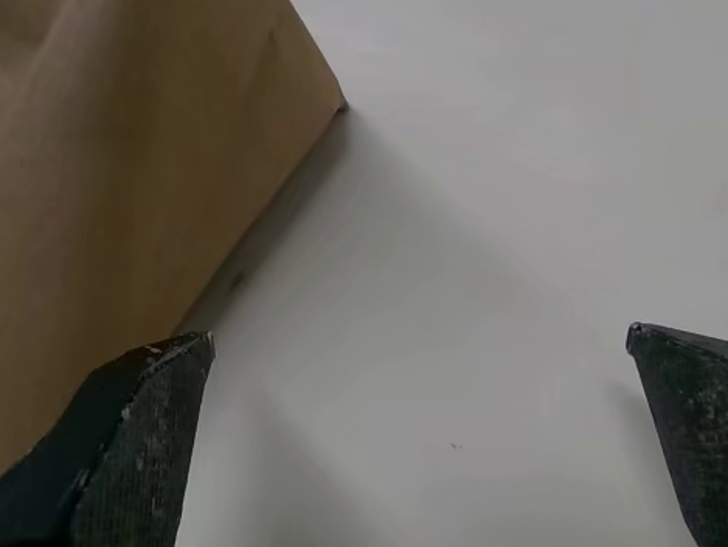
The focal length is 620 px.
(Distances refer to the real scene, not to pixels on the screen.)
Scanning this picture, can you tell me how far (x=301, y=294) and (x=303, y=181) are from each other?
38 mm

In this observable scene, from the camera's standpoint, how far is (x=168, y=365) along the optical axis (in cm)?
8.2

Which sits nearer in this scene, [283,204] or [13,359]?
[13,359]

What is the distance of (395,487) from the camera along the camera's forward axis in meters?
0.115

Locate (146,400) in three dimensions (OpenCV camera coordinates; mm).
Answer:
(-27, 15, 74)

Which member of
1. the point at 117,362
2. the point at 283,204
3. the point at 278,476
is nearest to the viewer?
the point at 117,362

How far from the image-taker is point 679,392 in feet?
0.289

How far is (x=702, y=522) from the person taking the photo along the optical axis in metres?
0.079

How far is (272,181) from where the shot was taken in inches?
6.09

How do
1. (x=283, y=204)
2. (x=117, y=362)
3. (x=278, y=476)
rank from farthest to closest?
(x=283, y=204) > (x=278, y=476) > (x=117, y=362)

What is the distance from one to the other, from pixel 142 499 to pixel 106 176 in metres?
0.060

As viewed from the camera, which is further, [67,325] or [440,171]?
[440,171]

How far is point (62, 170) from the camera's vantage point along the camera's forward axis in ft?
0.336

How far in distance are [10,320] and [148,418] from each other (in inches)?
1.53

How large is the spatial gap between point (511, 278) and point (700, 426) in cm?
6.3

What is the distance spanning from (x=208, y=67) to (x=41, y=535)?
90mm

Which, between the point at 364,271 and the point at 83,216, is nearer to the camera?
the point at 83,216

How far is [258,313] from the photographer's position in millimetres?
141

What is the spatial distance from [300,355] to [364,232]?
0.037 meters

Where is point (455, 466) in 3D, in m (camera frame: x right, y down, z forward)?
(0.018, 0.037, 0.116)

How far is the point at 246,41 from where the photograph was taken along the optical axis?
0.413ft

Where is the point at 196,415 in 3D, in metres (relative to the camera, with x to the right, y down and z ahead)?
(-0.025, 0.021, 0.092)

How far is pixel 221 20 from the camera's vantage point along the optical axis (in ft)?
0.383
